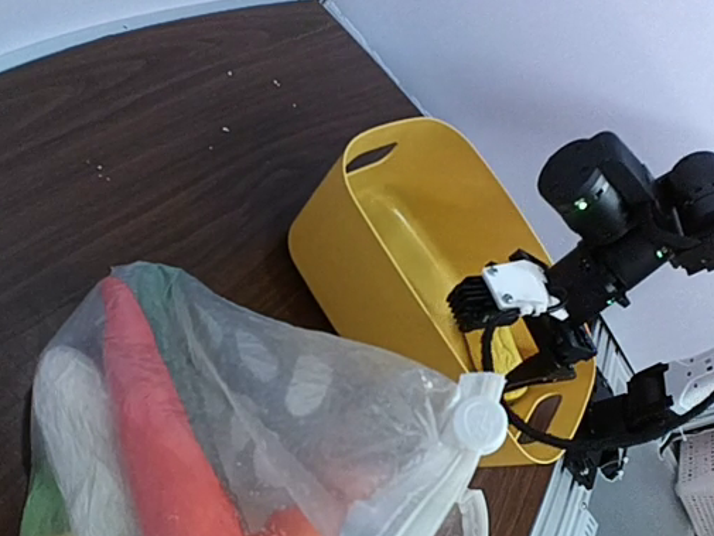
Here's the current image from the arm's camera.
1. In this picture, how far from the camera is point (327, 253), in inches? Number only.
14.4
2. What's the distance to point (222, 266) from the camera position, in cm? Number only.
37.9
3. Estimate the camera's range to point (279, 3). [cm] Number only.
59.8
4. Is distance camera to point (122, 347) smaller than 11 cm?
No
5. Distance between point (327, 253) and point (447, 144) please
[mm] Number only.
186
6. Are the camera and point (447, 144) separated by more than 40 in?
No
